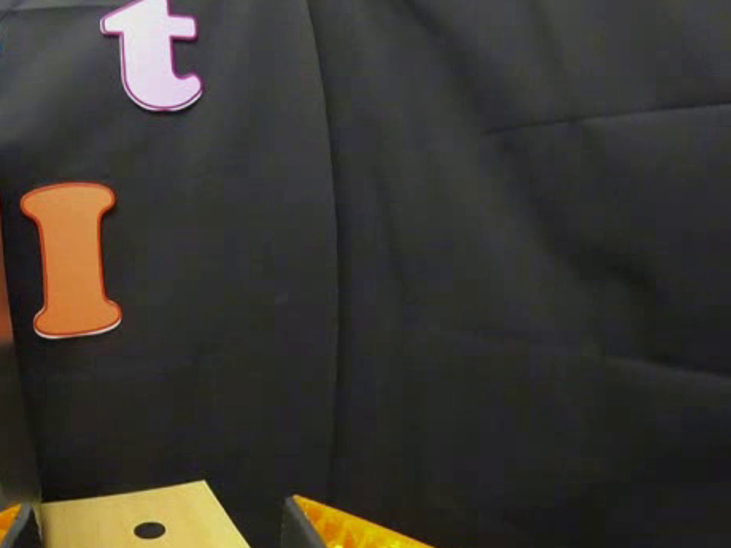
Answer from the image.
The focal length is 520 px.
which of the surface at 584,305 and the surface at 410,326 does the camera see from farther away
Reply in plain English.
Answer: The surface at 410,326 is the more distant one.
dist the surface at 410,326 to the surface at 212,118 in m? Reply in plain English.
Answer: It's about 0.585 m.
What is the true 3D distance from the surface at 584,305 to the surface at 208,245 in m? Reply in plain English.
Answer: Straight line: 0.671 m.
